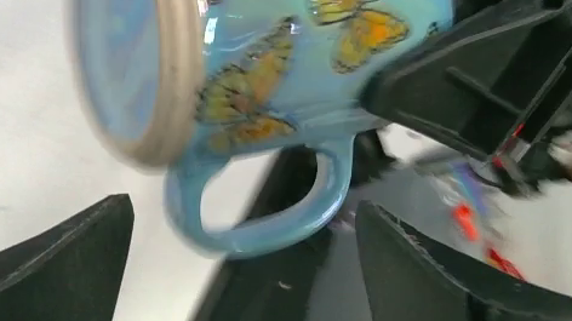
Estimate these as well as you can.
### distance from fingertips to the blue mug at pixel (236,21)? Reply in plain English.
The blue mug at pixel (236,21) is located 58 mm from the end effector's fingertips.

